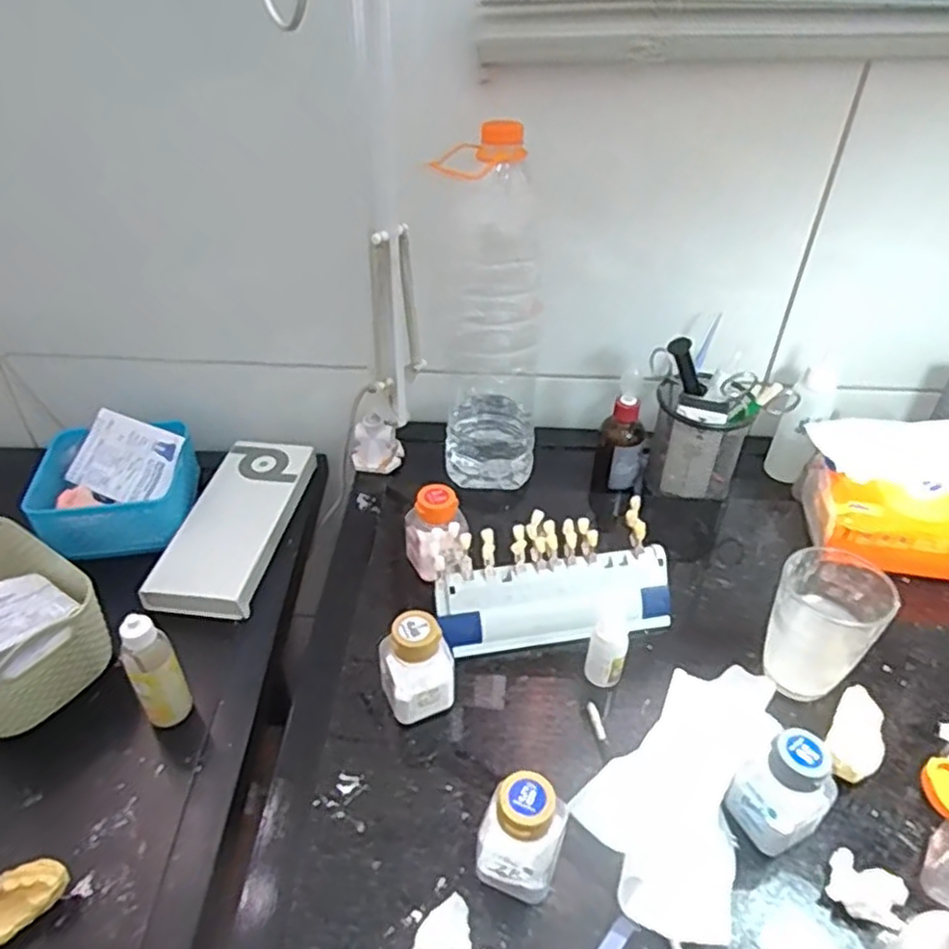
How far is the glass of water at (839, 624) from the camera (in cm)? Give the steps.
Opposite edges: (860, 558), (778, 692)
Real size ≈ 10.7 cm
Size in the image = √((860 − 778)² + (692 − 558)²) = 157 px
Focal length ≈ 710 px
Distance from the camera = focal length × real size / size in the image = 710 × 10.7 / 157 = 48.4 cm
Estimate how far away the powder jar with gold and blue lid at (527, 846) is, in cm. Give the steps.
Opposite edges: (537, 772), (504, 894)
Real size ≈ 6.7 cm
Size in the image = √((537 − 504)² + (894 − 772)²) = 126 px
Distance from the camera = focal length × real size / size in the image = 710 × 6.7 / 126 = 37.8 cm
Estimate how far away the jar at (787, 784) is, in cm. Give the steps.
Opposite edges: (738, 827), (828, 750)
Real size ≈ 6.7 cm
Size in the image = √((828 − 738)² + (827 − 750)²) = 118 px
Distance from the camera = focal length × real size / size in the image = 710 × 6.7 / 118 = 40.3 cm
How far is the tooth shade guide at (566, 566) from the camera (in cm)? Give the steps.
Opposite edges: (434, 594), (666, 559)
Real size ≈ 17.3 cm
Size in the image = √((666 − 434)² + (594 − 559)²) = 235 px
Distance from the camera = focal length × real size / size in the image = 710 × 17.3 / 235 = 52.3 cm
